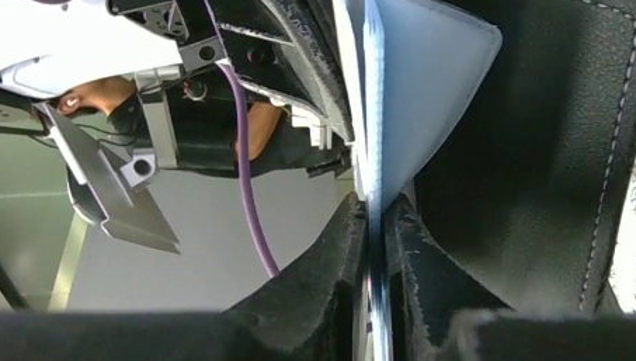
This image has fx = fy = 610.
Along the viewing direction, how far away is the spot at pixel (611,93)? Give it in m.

Somewhere near 0.105 m.

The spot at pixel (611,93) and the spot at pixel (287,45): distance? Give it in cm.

Straight line: 12.2 cm.

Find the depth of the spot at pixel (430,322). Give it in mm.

The spot at pixel (430,322) sits about 72 mm away.

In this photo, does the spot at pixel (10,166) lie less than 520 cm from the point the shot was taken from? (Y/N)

Y

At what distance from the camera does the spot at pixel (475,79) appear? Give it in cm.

I'd estimate 12.3 cm.

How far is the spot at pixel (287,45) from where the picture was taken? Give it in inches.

It's about 8.0 in away.

